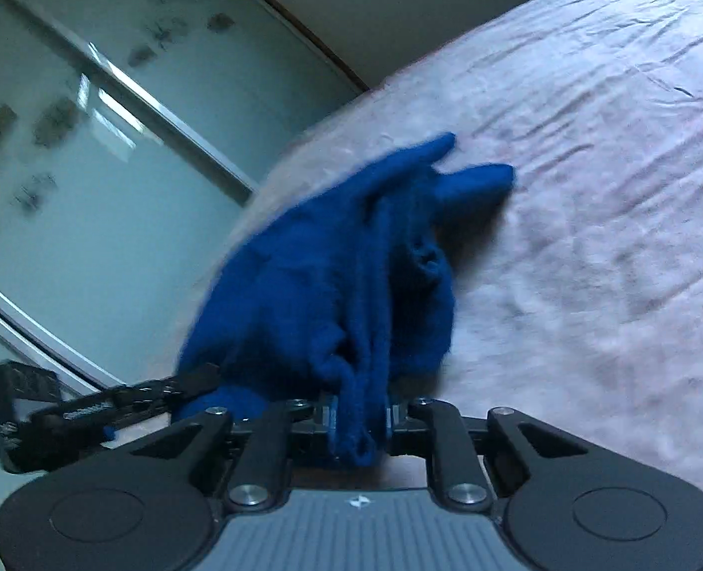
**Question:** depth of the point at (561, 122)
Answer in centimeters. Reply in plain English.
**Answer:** Measured from the camera, the point at (561, 122) is 19.0 cm away.

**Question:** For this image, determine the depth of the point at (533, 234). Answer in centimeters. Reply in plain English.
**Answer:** The point at (533, 234) sits 16.1 cm from the camera.

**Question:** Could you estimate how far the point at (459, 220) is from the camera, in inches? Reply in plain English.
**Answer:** The point at (459, 220) lies at roughly 8.3 in from the camera.

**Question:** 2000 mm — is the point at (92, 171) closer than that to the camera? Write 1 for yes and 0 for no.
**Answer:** 1

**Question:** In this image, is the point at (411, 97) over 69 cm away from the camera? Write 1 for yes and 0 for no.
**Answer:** 0

